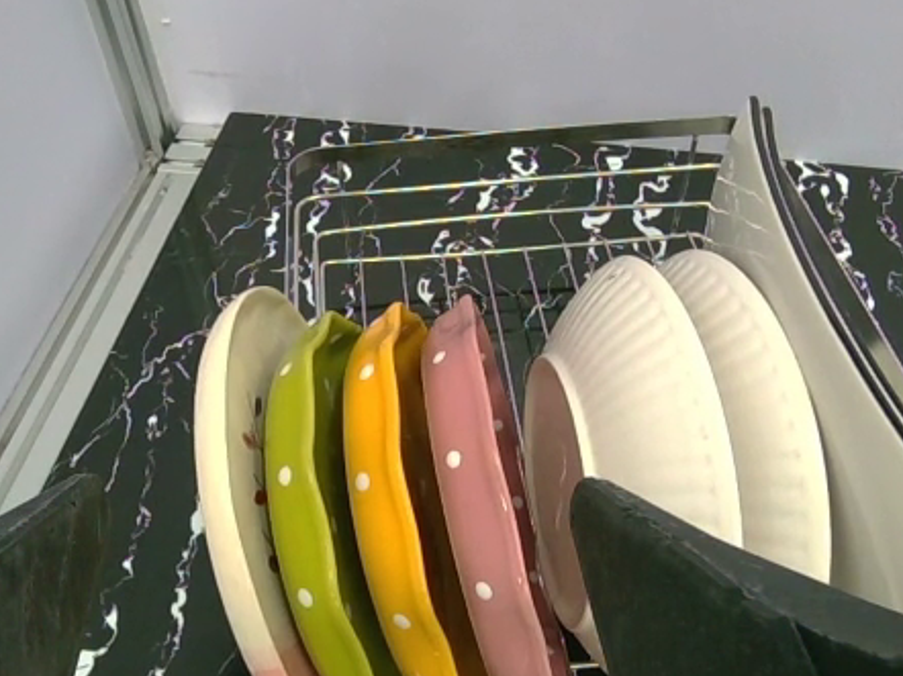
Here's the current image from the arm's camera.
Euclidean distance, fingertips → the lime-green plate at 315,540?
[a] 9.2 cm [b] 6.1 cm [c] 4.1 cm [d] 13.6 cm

[d]

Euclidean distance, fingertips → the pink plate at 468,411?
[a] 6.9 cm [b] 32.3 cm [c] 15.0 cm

[c]

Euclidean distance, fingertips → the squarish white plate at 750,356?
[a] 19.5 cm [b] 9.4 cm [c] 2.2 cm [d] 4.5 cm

[a]

